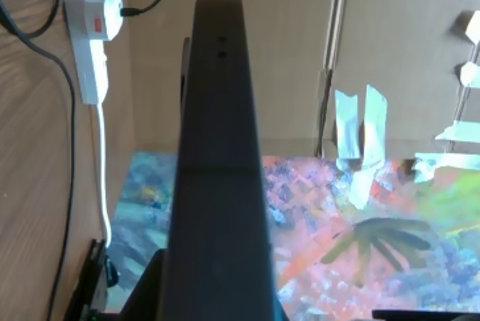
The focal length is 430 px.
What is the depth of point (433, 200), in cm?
107.9
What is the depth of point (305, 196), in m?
1.091
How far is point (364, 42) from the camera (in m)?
0.916
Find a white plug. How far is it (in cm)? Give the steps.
Pixel: (94, 5)
Edges: (68, 24), (122, 17)
Size in the image = √((122 - 68)² + (24 - 17)²) = 54 px
Physical size ≈ 6.3 cm
Distance from the camera = focal length · physical size / size in the image = 430 · 6.3 / 54 = 50.2 cm
